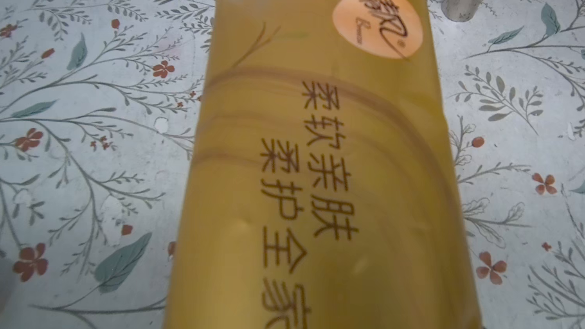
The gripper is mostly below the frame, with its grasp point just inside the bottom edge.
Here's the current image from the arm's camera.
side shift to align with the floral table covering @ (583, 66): right: 15.6 centimeters
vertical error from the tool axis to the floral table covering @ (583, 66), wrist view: up: 7.0 centimeters
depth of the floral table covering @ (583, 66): 16.2 centimeters
